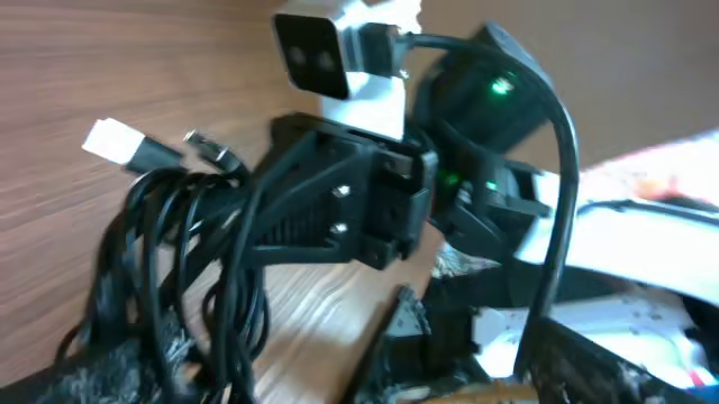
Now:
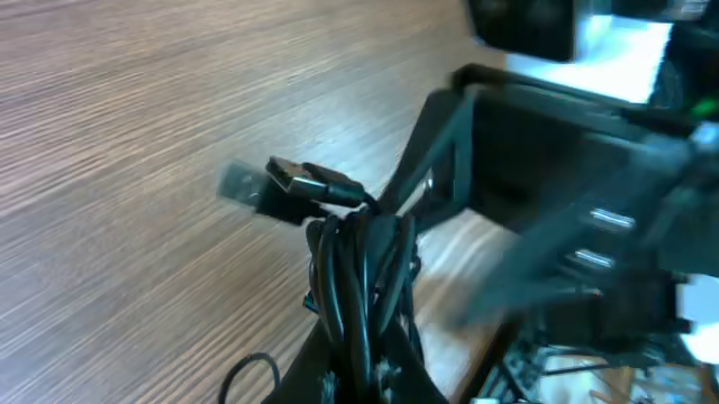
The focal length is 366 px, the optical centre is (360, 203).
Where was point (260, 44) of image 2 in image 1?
[118, 120]
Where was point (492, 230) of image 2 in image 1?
[345, 285]
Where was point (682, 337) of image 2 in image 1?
[475, 357]
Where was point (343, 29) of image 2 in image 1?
[205, 110]
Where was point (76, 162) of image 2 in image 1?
out of view
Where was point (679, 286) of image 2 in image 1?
[473, 318]
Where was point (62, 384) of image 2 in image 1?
out of view
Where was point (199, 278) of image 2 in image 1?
[26, 348]
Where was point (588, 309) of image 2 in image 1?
[420, 347]
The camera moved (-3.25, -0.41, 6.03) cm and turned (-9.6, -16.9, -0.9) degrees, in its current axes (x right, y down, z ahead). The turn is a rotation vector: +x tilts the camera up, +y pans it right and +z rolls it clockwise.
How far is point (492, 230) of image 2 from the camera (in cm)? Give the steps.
Same point in image 1: (345, 285)
Lens distortion: small
Without the rotation = (345, 285) rotated by (9.6, 16.9, 0.9) degrees = (453, 224)
Shift in x = 453 - 492 = -39 px
Pixels from centre = 453 - 360 = 93 px
Depth = (focal length × move right - pixels from centre × move ahead) / shift = (366 × (-3.25) - 93 × 6.03) / (-39) = (-1189.5 - 560.79) / (-39) = -1750.29 / (-39) = 44.9 cm
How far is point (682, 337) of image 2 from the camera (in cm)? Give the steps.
Same point in image 1: (475, 357)
Lens distortion: small
Without the rotation = (475, 357) rotated by (9.6, 16.9, 0.9) degrees = (596, 308)
Shift in x = 596 - 682 = -86 px
Pixels from centre = 596 - 360 = 236 px
Depth = (focal length × move right - pixels from centre × move ahead) / shift = (366 × (-3.25) - 236 × 6.03) / (-86) = (-1189.5 - 1423.08) / (-86) = -2612.58 / (-86) = 30.4 cm
